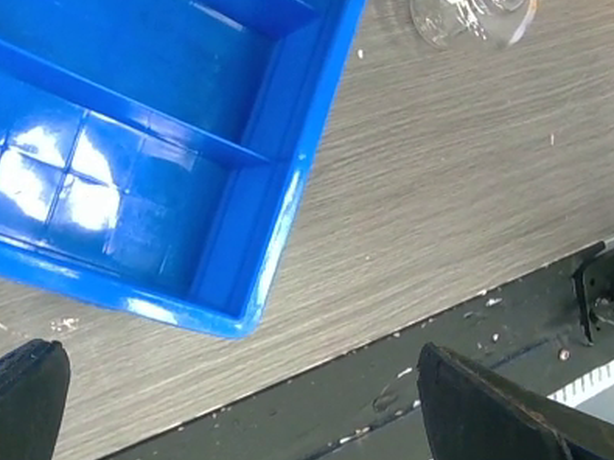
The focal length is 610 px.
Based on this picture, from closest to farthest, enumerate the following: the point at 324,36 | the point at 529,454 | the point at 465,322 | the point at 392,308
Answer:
the point at 529,454 < the point at 324,36 < the point at 392,308 < the point at 465,322

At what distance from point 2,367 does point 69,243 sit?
0.225 metres

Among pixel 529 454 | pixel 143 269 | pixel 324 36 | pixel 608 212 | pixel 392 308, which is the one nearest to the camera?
pixel 529 454

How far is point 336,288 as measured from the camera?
0.412 meters

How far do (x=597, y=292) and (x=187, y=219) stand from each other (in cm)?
35.8

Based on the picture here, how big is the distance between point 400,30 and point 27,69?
25.0cm

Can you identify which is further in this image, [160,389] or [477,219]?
[477,219]

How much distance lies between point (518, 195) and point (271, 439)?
0.265 m

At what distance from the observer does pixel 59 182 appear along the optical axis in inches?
12.65

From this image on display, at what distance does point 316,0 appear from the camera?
337 millimetres

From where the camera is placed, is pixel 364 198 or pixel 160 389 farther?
pixel 364 198

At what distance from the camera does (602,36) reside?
525 mm

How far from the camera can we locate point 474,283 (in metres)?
0.471

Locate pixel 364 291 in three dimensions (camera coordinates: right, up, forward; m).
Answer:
(0.039, -0.043, 0.423)

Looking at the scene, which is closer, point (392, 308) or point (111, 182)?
point (111, 182)

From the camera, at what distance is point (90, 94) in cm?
29.2

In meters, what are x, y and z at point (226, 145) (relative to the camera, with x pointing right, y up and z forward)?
(-0.041, 0.042, 0.306)

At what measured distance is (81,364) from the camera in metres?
0.332

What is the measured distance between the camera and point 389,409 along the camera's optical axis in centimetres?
43.8

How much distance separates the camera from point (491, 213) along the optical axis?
476mm

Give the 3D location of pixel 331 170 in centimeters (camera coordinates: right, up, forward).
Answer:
(1.6, 3.9, 40.7)

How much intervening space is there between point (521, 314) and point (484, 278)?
0.051m

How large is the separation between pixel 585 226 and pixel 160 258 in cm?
36.2
